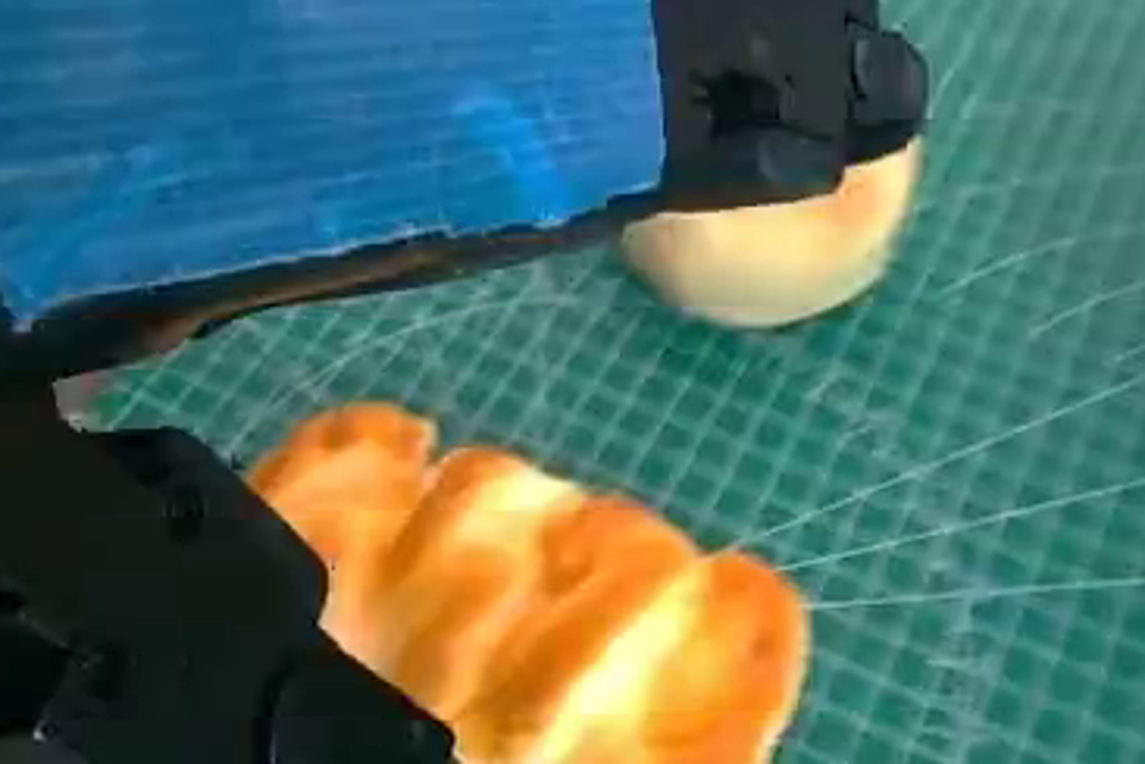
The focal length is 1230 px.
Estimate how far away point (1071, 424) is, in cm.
27.7
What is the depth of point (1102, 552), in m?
0.259
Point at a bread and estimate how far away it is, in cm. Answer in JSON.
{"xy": [761, 264], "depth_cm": 28.1}
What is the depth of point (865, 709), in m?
0.242
